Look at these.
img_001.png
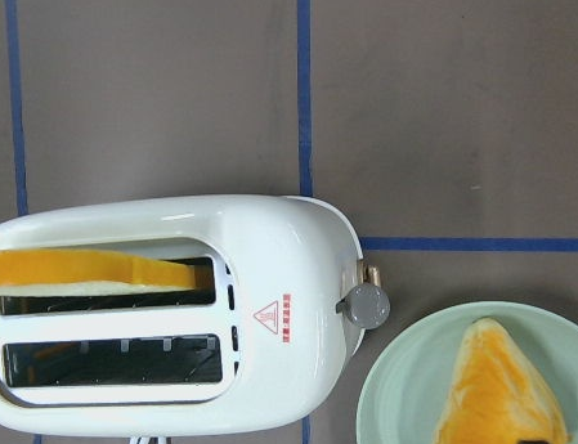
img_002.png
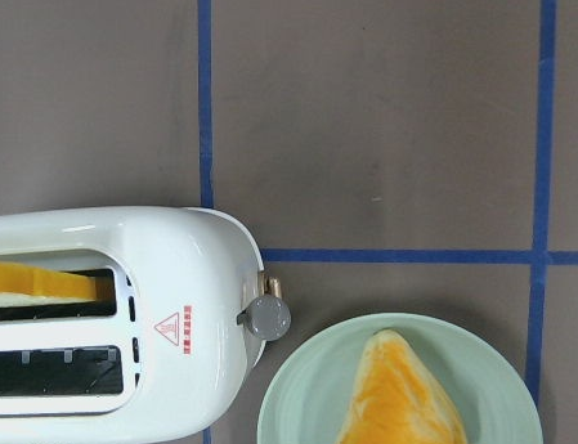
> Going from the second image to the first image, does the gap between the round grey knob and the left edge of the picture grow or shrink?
grow
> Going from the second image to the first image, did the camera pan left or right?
left
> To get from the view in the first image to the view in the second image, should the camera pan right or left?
right
